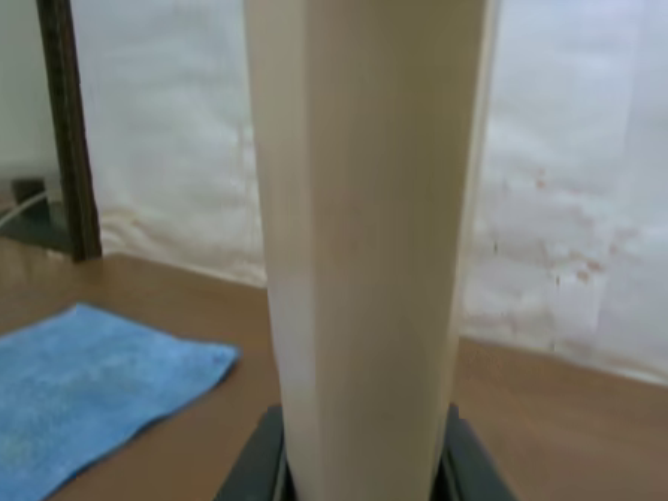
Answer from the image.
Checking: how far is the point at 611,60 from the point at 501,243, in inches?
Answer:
7.9 inches
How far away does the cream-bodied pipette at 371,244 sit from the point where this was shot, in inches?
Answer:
2.1 inches
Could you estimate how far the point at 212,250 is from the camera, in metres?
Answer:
0.777 metres
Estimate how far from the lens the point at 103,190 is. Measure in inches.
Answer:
35.7 inches
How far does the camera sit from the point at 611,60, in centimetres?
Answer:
43.0 centimetres
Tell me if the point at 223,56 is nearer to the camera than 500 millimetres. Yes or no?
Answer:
no
